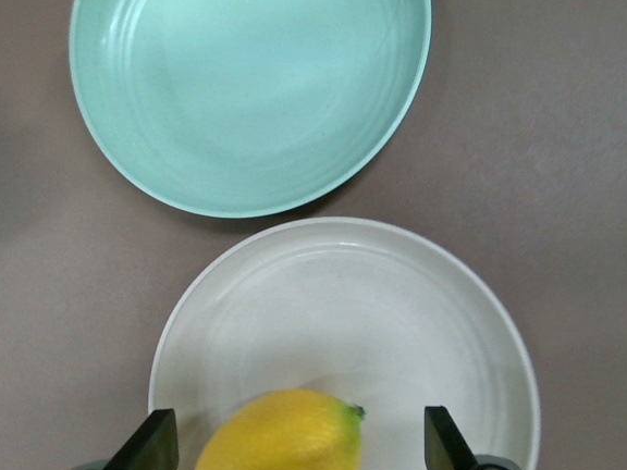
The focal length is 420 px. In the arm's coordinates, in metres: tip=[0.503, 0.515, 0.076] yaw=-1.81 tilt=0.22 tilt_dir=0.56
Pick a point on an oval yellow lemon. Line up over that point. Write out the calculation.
Oval yellow lemon: pixel (281, 459)
Going straight down, the gripper lands at: (318, 388)
Offset right in the picture ~ -0.011 m
Offset up in the picture ~ -0.023 m
Picture right, in the arm's axes = (cos(yaw), sin(yaw)) = (cos(-1.81), sin(-1.81)) = (-0.237, -0.972)
Picture up, in the arm's axes = (-sin(yaw), cos(yaw)) = (0.972, -0.237)
Move = offset right * picture right + offset up * picture up = -0.011 * (-0.237, -0.972) + (-0.023) * (0.972, -0.237) = (-0.020, 0.016) m
New position = tip + move = (0.503, 0.515) + (-0.020, 0.016) = (0.483, 0.531) m
Length of the move = sqrt((-0.020)**2 + 0.016**2) = 0.026 m
Lined up already (within 0.02 m)? 0.026 >= 0.02, so no
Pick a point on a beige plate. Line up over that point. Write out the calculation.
Beige plate: pixel (348, 302)
Going straight down, the gripper lands at: (318, 388)
Offset right in the picture ~ 0.012 m
Offset up in the picture ~ 0.038 m
Picture right, in the arm's axes = (cos(yaw), sin(yaw)) = (cos(-1.81), sin(-1.81)) = (-0.237, -0.972)
Picture up, in the arm's axes = (-sin(yaw), cos(yaw)) = (0.972, -0.237)
Move = offset right * picture right + offset up * picture up = 0.012 * (-0.237, -0.972) + 0.038 * (0.972, -0.237) = (0.034, -0.021) m
New position = tip + move = (0.503, 0.515) + (0.034, -0.021) = (0.537, 0.494) m
Length of the move = sqrt(0.034**2 + (-0.021)**2) = 0.040 m
Lined up already (within 0.02 m)? 0.040 >= 0.02, so no
